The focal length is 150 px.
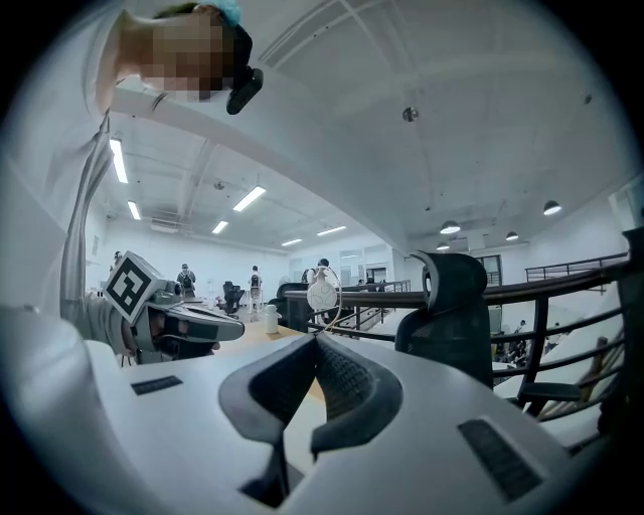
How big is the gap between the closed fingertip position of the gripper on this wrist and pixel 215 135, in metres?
1.45

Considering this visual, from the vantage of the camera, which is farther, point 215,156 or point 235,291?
point 235,291

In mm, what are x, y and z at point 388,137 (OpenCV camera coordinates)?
(1155, -2057, 2023)

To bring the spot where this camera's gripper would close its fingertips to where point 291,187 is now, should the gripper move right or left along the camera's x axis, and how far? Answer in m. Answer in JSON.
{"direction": "left", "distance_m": 0.725}

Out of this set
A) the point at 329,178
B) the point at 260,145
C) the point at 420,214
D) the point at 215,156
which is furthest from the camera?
the point at 420,214

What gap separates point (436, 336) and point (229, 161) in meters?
3.73

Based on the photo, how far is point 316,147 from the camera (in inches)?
62.98

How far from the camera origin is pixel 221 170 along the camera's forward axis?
8.736ft

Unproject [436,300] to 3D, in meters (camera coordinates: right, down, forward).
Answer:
(0.226, 0.081, 0.249)

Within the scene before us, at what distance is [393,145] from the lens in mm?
2159

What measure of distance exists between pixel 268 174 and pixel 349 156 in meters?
1.86

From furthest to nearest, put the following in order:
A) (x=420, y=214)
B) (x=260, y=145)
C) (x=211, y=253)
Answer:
(x=211, y=253) → (x=420, y=214) → (x=260, y=145)

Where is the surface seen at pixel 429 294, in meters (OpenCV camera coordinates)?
(0.324, 0.105, 0.390)

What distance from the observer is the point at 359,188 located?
7.906ft

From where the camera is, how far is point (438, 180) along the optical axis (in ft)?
9.23

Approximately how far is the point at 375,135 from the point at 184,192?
14.506ft

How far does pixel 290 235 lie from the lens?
6.11 m

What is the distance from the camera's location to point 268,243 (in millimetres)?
5963

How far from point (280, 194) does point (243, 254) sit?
321.9 cm

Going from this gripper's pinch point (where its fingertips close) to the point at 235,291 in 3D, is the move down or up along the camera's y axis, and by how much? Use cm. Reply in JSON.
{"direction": "down", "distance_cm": 79.7}

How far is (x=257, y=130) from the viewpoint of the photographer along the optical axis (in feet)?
3.21

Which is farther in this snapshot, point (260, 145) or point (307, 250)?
point (307, 250)

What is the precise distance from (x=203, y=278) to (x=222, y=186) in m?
3.88

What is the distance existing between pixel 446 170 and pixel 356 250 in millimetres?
3620

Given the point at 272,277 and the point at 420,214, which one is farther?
the point at 272,277

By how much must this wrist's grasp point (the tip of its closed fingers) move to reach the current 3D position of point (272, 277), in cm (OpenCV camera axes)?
(-191.4, 66.8, 576.2)

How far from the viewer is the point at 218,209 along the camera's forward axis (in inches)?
161.47
